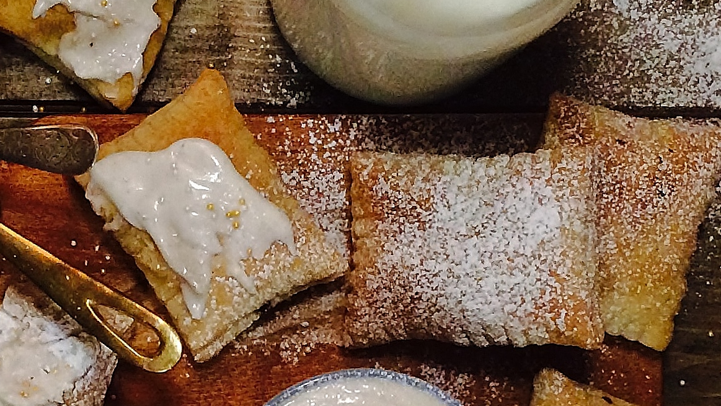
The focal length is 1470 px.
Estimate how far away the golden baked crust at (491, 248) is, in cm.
43.7
